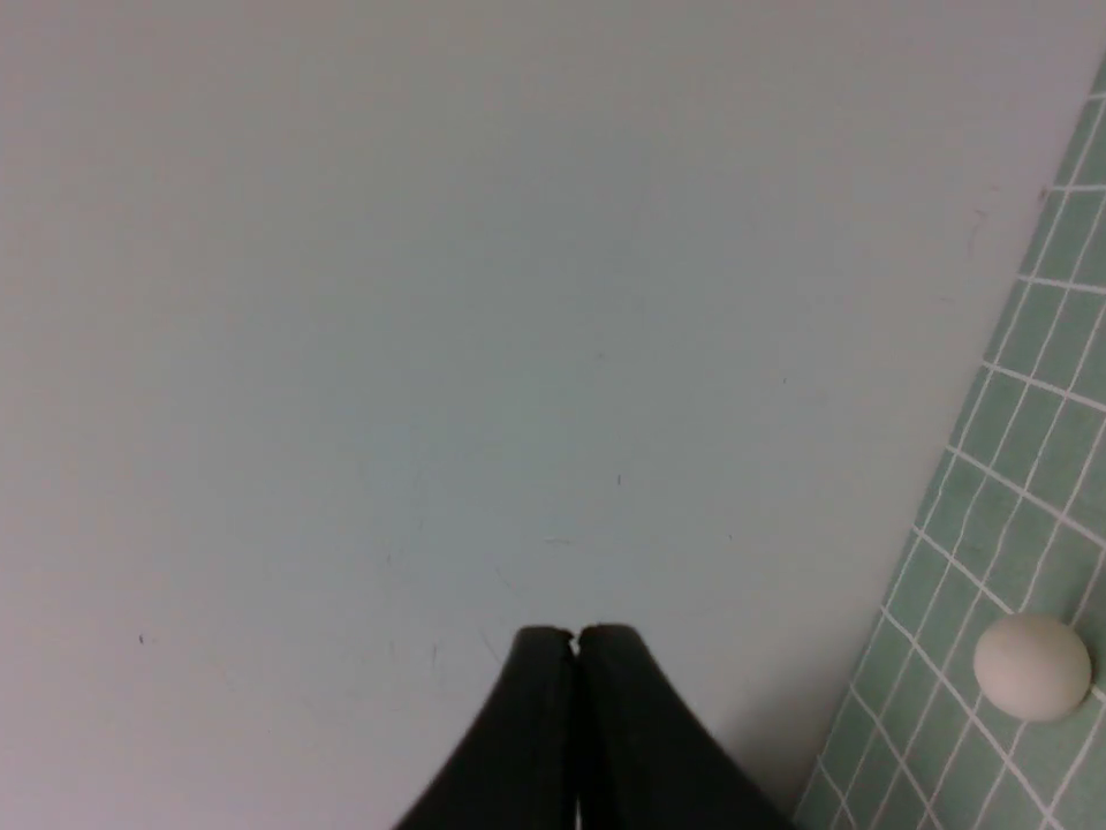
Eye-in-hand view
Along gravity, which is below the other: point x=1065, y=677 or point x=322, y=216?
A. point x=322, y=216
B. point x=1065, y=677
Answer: B
